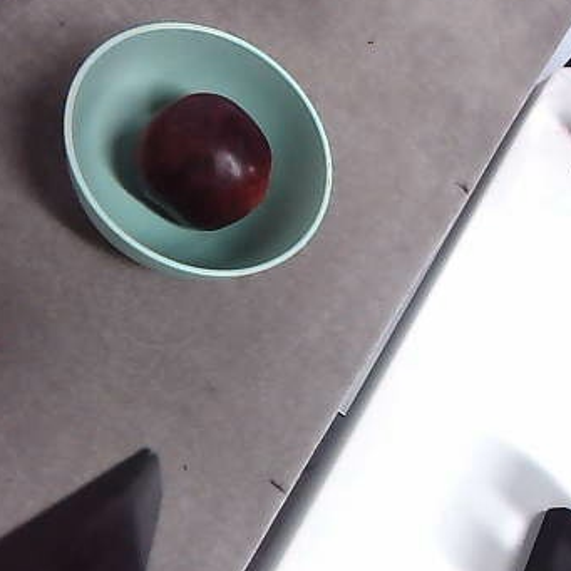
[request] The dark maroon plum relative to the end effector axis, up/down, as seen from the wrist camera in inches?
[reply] To bring the jaws onto the dark maroon plum vertically in the wrist view, the gripper should travel 0.3 inches up.
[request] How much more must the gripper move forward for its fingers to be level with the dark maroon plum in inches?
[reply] The dark maroon plum lies ahead of the gripper tips, along the gripper axis, by 9.1 inches.
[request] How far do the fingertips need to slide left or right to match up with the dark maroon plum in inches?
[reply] With respect to the gripper tips, the lateral displacement of the dark maroon plum is 3.1 inches to the left.
